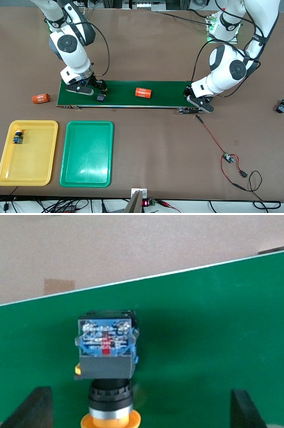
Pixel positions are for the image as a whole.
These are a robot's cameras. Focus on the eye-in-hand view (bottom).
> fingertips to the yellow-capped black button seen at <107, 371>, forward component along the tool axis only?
About 9 mm
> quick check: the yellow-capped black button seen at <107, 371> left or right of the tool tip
Left
